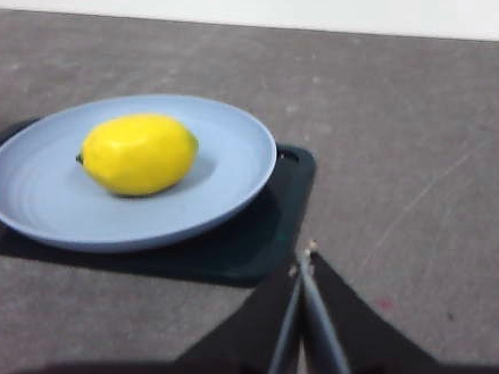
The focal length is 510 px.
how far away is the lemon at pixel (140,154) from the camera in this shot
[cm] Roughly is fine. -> 33 centimeters
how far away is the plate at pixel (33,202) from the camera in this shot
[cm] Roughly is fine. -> 35 centimeters
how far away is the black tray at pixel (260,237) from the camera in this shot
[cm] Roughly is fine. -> 33 centimeters
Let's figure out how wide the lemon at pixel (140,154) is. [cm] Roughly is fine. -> 8 centimeters
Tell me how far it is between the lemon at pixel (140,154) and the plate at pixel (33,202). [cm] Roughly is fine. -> 9 centimeters
